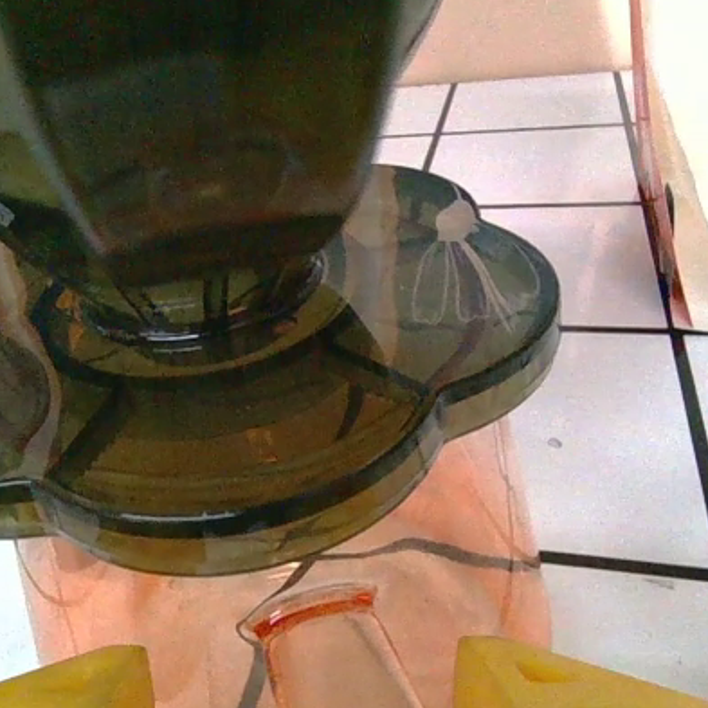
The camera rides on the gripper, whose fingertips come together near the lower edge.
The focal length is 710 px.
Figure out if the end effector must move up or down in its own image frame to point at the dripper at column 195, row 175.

up

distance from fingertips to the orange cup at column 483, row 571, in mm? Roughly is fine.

approximately 86 mm

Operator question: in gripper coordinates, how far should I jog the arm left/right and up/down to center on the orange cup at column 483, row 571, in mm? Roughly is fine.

45 mm right; 35 mm down

